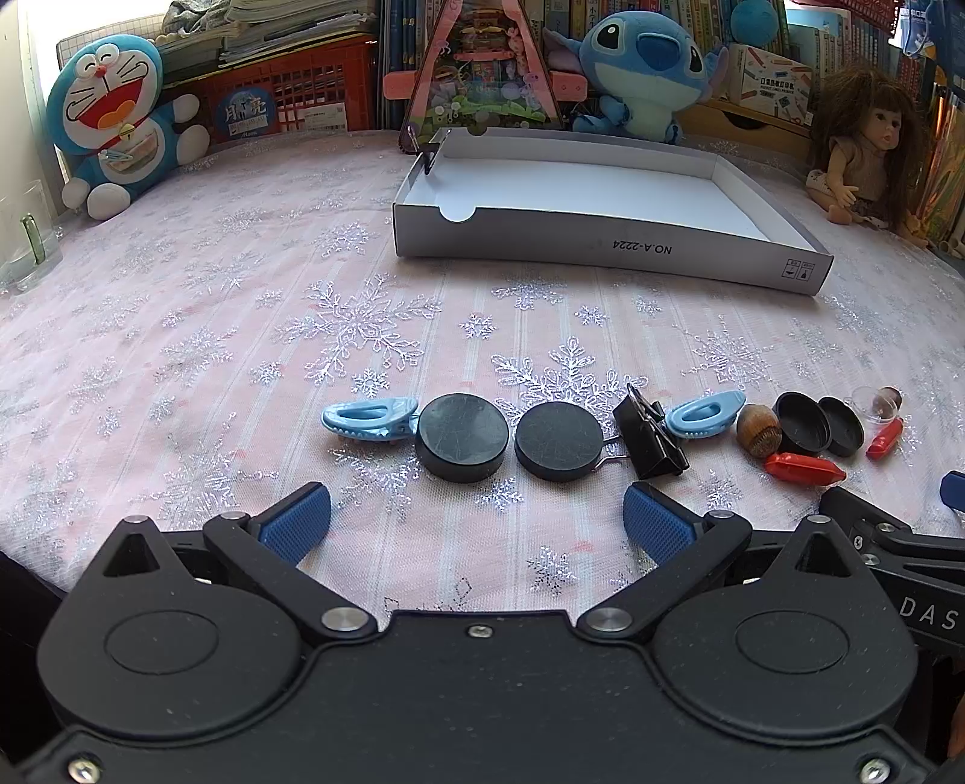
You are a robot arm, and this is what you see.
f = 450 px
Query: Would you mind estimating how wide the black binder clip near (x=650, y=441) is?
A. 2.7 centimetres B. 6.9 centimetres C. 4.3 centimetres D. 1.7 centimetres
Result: D. 1.7 centimetres
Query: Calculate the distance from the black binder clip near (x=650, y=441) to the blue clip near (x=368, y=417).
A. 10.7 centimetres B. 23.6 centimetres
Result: A. 10.7 centimetres
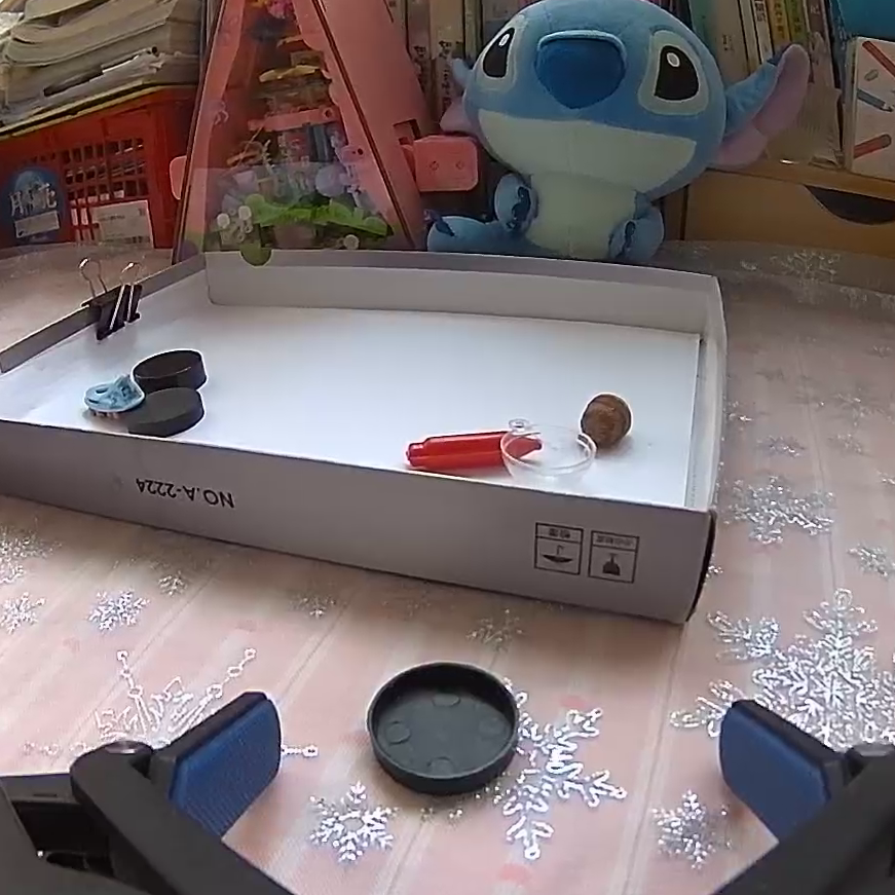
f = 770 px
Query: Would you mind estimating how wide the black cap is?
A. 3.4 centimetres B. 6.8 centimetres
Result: A. 3.4 centimetres
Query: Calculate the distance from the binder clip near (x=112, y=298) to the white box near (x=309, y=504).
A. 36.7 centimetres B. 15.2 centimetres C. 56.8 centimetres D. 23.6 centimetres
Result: D. 23.6 centimetres
